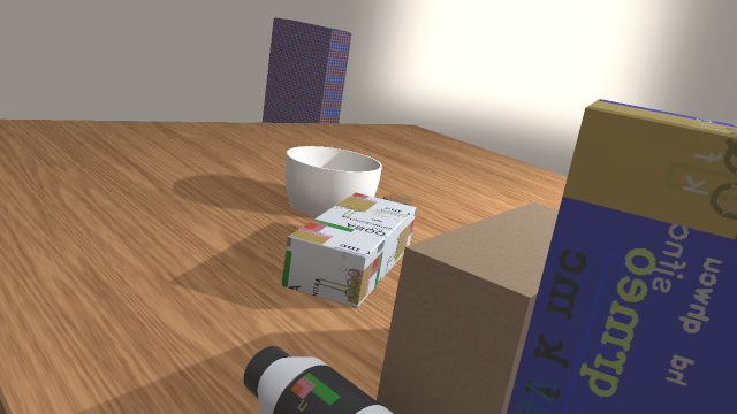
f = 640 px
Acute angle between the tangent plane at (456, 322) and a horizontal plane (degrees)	90
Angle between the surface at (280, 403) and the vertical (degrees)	24
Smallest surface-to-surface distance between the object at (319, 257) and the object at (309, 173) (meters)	0.026
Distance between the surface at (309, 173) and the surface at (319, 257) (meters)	0.199
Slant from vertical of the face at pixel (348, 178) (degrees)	1
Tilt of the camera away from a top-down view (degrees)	73
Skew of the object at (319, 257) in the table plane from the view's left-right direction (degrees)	72
